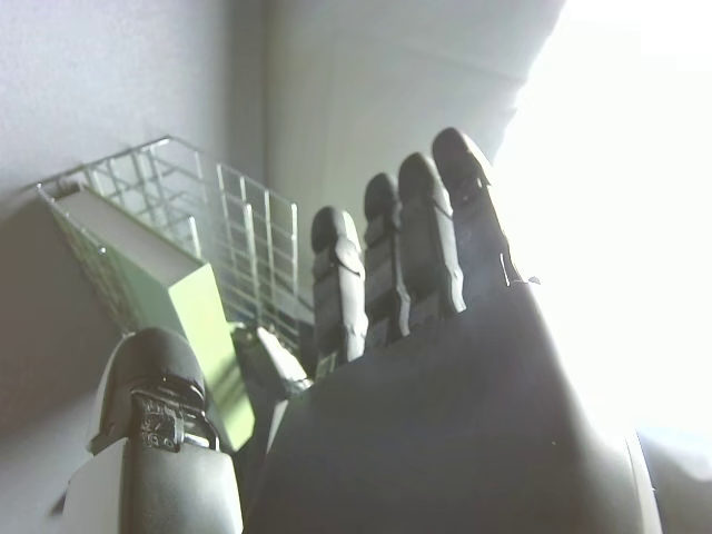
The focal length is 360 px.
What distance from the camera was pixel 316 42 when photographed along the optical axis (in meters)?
0.346

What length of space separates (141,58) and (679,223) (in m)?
0.513

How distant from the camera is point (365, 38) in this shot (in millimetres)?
333

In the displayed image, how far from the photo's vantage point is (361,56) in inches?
13.50

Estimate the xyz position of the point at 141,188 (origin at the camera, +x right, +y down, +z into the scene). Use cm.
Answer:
(-20.3, -7.7, 31.1)

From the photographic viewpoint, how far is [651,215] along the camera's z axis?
0.373 m

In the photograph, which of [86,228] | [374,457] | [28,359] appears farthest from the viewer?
[28,359]

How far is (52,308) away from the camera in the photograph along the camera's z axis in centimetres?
29.1

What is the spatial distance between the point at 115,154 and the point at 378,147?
23.9cm

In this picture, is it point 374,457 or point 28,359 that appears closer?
point 374,457

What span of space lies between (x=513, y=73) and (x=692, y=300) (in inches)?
13.94

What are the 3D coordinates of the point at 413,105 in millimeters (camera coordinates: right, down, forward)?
(36, -170, 358)

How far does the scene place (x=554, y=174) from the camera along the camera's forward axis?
36.7 centimetres

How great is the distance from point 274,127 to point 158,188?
0.478 feet

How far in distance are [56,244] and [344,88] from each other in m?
0.285

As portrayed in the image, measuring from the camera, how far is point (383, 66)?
344 mm

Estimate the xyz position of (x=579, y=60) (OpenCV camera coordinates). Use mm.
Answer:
(172, -184, 304)

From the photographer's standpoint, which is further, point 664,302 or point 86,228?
point 664,302

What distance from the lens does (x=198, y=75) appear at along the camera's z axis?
310mm

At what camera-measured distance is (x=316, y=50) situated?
0.349 meters

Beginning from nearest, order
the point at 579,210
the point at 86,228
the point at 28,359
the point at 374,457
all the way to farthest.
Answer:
the point at 374,457 → the point at 86,228 → the point at 28,359 → the point at 579,210

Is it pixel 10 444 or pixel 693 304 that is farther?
pixel 693 304

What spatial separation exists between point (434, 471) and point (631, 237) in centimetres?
43.3
